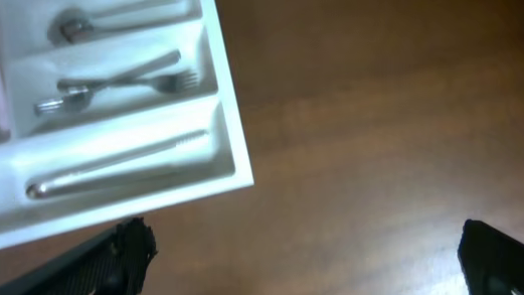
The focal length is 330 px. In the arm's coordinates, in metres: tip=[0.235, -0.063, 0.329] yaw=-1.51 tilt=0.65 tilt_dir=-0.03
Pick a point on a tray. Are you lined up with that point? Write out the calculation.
Tray: pixel (136, 117)
Going straight down, the gripper lands at: (285, 199)
Offset right in the picture ≈ -0.181 m
Offset up in the picture ≈ 0.095 m
Picture right, in the arm's axes = (cos(yaw), sin(yaw)) = (cos(-1.51), sin(-1.51)) = (0.061, -0.998)
Picture up, in the arm's axes = (-sin(yaw), cos(yaw)) = (0.998, 0.061)
Move = offset right × picture right + offset up × picture up = -0.181 × (0.061, -0.998) + 0.095 × (0.998, 0.061) = (0.084, 0.186) m
Target = tip + move = (0.235, -0.063) + (0.084, 0.186) = (0.319, 0.123) m
Length of the move = √(0.084² + 0.186²) = 0.204 m
Lined up (within 0.02 m)? 0.204 ≥ 0.02, so no
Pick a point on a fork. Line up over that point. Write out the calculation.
Fork: pixel (176, 83)
Going straight down, the gripper lands at: (285, 199)
Offset right in the picture ≈ -0.151 m
Offset up in the picture ≈ 0.153 m
Picture right, in the arm's axes = (cos(yaw), sin(yaw)) = (cos(-1.51), sin(-1.51)) = (0.061, -0.998)
Picture up, in the arm's axes = (-sin(yaw), cos(yaw)) = (0.998, 0.061)
Move = offset right × picture right + offset up × picture up = -0.151 × (0.061, -0.998) + 0.153 × (0.998, 0.061) = (0.143, 0.160) m
Target = tip + move = (0.235, -0.063) + (0.143, 0.160) = (0.378, 0.097) m
Length of the move = √(0.143² + 0.160²) = 0.215 m
Lined up already (within 0.02 m)? 0.215 ≥ 0.02, so no
